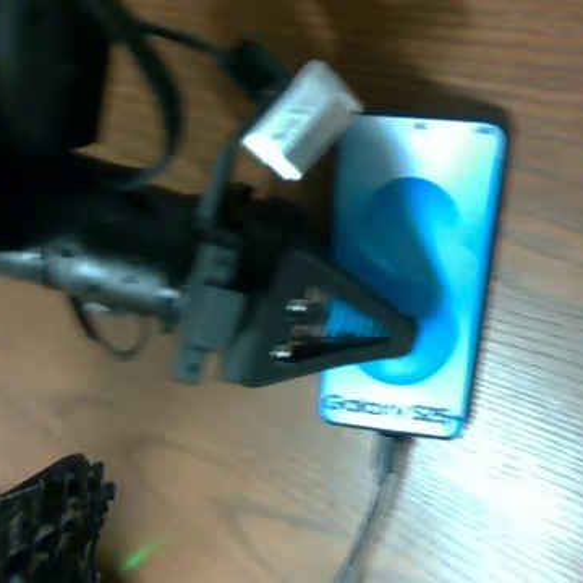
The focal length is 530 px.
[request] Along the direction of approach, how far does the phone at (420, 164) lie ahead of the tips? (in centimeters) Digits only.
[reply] 17.4
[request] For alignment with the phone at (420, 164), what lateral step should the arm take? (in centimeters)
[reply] right 3.5
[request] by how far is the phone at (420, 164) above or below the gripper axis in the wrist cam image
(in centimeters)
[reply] up 2.3
